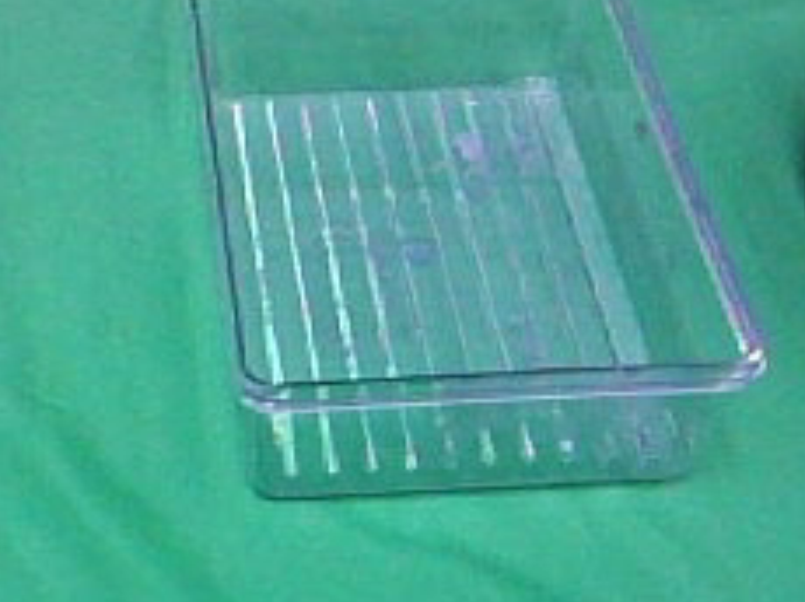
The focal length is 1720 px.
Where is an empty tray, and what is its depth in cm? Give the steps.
Position in the image: (701, 239)
Opposite edges: (220, 243), (696, 182)
Apparent size = √((696 − 220)² + (243 − 182)²) = 480 px
Actual size ≈ 14.0 cm
Depth = focal length × actual size ÷ apparent size = 1720 × 14.0 ÷ 480 = 50.2 cm
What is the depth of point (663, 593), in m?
0.447
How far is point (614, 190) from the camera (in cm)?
52.8
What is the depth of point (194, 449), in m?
0.475
